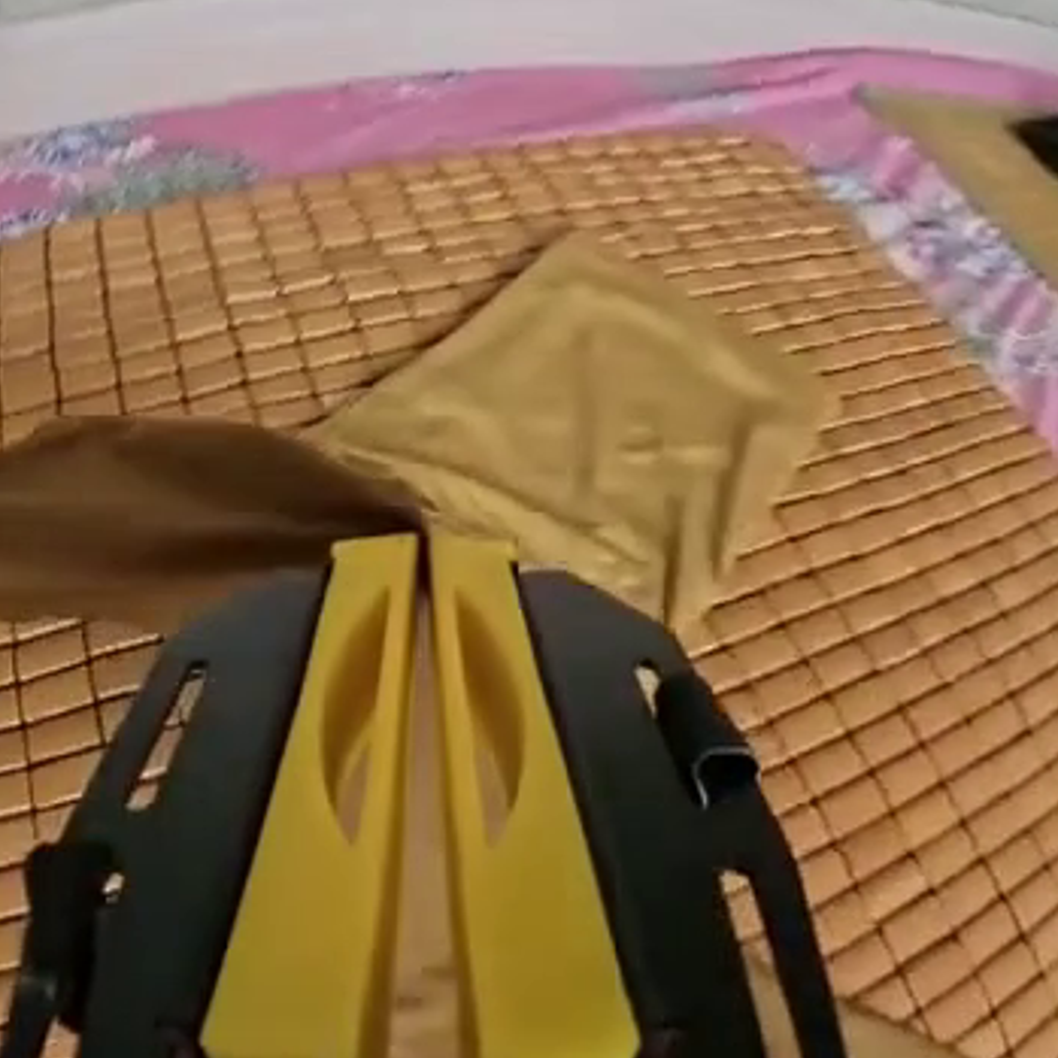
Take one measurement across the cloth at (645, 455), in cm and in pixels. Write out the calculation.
True size ≈ 22.3 cm
Opposite edges: (447, 338), (763, 525)
Size in pixels = √((763 − 447)² + (525 − 338)²) = 367 px
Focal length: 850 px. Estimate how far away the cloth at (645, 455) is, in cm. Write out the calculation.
Depth = focal length × true size ÷ size in pixels = 850 × 22.3 ÷ 367 = 51.6 cm
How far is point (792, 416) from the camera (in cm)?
51.2
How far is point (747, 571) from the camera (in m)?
0.455
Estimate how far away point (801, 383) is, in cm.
52.9
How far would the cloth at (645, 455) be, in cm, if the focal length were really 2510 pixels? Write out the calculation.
Depth = focal length × true size ÷ size in pixels = 2510 × 22.3 ÷ 367 = 152.5 cm
